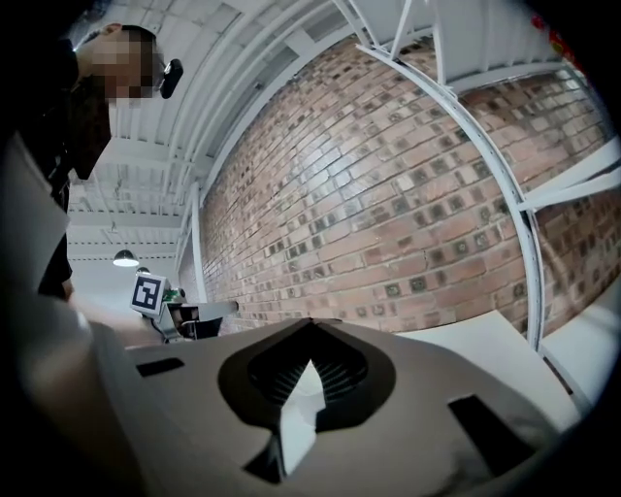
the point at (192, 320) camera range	20.1 centimeters
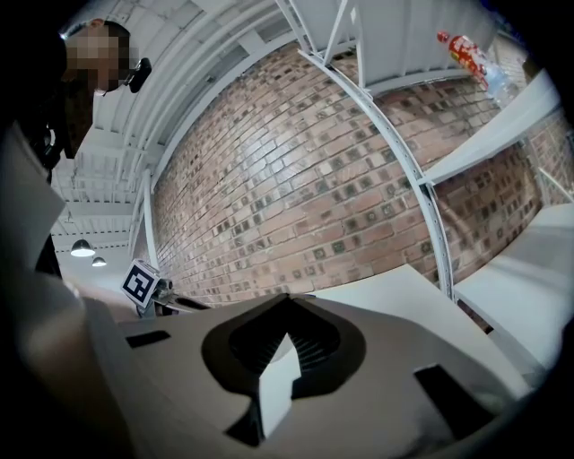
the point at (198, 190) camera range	86.5 centimeters
